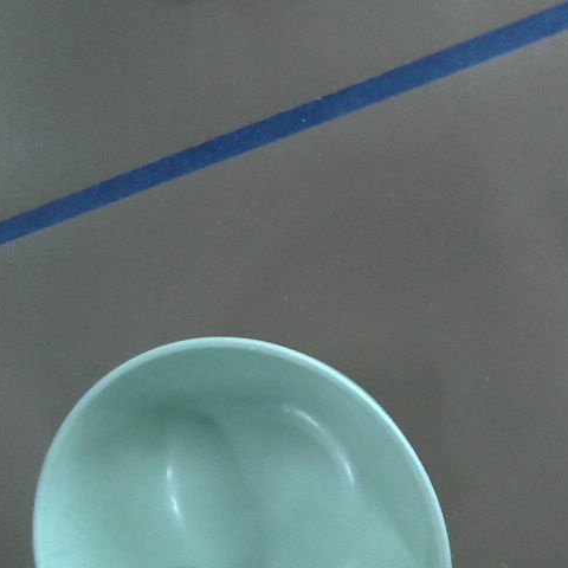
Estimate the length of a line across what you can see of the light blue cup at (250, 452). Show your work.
True size ≈ 12.1 cm
Edges: (49, 452), (413, 452)
Size in pixels = 413 − 49 = 364 px
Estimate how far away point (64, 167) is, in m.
0.24
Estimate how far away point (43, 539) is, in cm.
18.5
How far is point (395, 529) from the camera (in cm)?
19.9
